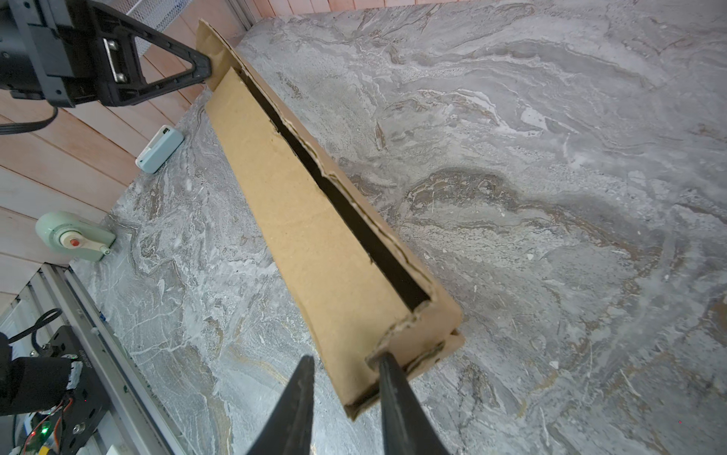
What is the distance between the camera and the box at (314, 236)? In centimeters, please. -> Roughly 13.8 centimeters.
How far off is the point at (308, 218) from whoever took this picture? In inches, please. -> Roughly 5.6 inches.
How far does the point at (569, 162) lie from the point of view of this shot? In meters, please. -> Roughly 0.267 meters.
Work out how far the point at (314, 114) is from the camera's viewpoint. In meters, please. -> Roughly 0.440 meters.
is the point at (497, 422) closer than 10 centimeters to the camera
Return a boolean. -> False
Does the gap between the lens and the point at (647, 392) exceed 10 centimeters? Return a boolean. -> True
